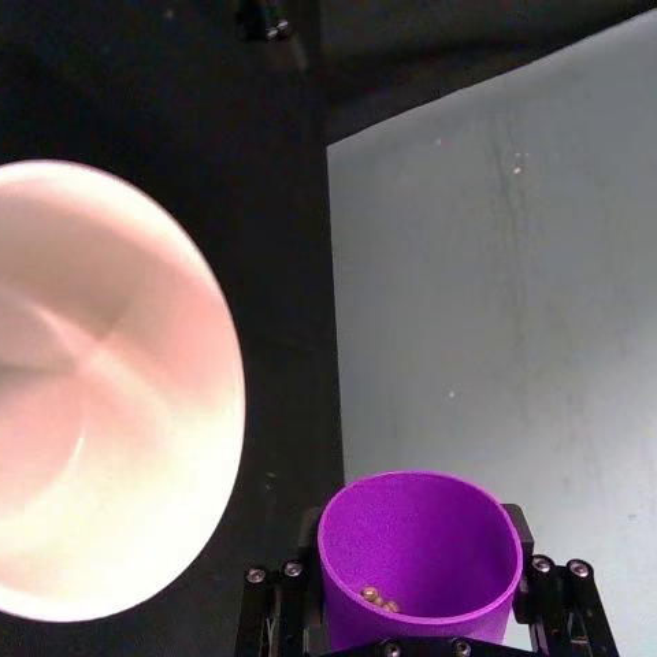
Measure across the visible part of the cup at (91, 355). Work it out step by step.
True size ≈ 13.1 cm
Endpoints: (91, 169), (91, 617)
Apparent size = 617 - 169 = 448 px
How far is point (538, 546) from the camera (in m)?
0.684
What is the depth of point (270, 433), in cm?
38.9
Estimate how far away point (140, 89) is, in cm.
32.0
